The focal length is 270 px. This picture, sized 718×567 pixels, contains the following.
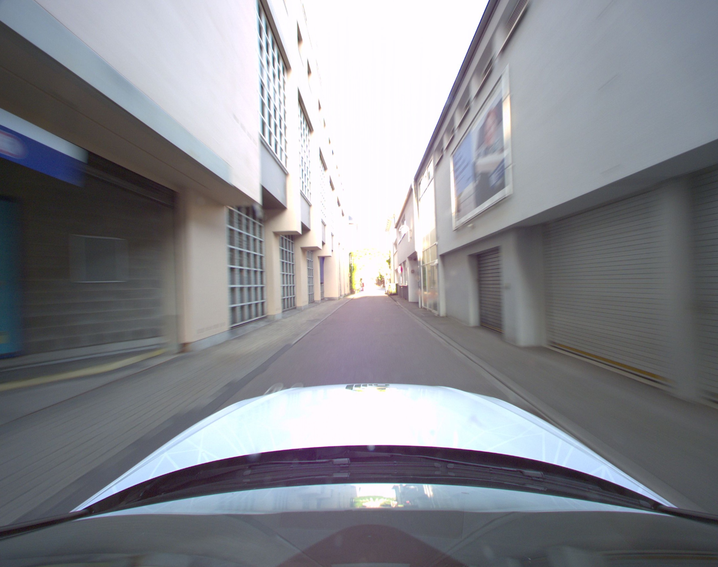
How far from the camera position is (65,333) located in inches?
191

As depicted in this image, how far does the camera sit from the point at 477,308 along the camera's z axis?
28.7ft

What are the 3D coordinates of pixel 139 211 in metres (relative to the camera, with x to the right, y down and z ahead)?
(-4.68, -1.44, 5.58)

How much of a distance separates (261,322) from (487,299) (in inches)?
316

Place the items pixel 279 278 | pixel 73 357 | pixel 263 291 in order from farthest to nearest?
1. pixel 279 278
2. pixel 263 291
3. pixel 73 357

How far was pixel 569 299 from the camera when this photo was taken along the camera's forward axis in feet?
17.2

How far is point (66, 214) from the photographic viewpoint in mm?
4875

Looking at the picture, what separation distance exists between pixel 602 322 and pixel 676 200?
2078 mm

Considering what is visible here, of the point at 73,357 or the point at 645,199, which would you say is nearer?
the point at 645,199

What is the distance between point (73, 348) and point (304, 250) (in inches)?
471

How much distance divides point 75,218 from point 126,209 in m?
0.76

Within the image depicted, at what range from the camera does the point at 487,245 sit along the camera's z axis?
7199 mm

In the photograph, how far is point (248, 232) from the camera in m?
9.83

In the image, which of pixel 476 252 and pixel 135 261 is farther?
pixel 476 252

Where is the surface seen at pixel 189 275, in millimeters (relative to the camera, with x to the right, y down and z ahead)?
(-3826, -146, 5875)

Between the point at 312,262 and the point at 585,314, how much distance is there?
57.8 ft

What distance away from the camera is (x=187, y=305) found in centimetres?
587

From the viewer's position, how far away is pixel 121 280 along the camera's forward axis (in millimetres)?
5322

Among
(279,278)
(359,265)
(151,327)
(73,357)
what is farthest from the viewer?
(359,265)

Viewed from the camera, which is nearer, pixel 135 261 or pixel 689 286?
pixel 689 286

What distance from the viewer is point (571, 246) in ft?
16.7

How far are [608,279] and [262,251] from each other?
1053 cm

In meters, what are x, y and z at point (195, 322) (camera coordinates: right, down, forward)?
(-3.76, 0.88, 5.99)
